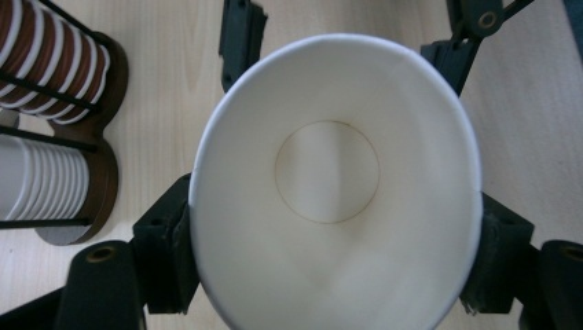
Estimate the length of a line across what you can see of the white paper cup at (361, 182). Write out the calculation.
Physical span ≈ 6.8 cm
Edges: (191, 182), (479, 182)
Apparent span = 479 - 191 = 288 px
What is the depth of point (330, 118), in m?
0.12
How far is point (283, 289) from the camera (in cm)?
8.8
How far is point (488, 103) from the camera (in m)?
0.17
